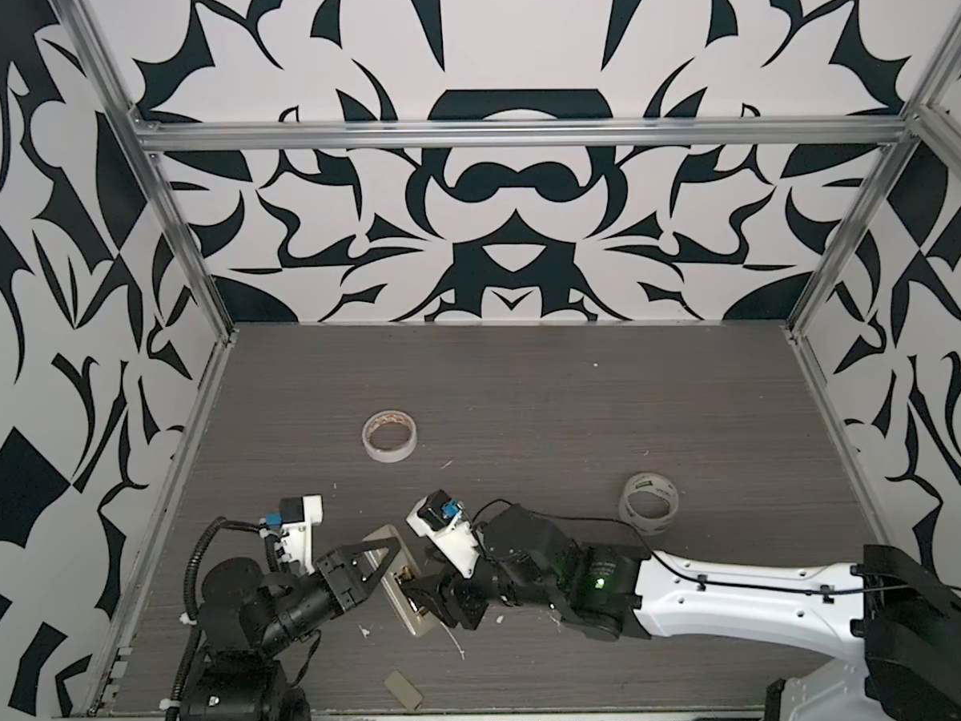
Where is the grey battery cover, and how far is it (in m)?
(395, 682), 0.811 m
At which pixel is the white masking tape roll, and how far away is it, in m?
(388, 436), 1.052 m
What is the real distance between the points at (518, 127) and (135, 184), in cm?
62.6
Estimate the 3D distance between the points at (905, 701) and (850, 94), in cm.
85.8
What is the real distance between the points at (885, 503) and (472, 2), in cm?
101.9
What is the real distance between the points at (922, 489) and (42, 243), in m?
1.29
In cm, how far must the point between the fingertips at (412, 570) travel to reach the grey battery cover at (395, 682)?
19.5
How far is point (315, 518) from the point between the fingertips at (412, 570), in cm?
13.1
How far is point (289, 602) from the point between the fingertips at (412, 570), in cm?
14.7
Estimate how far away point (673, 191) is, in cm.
105.6
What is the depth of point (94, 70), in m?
0.85
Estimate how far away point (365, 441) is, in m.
1.03
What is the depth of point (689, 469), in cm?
102.0
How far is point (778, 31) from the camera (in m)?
0.85
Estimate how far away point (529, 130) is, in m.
0.94
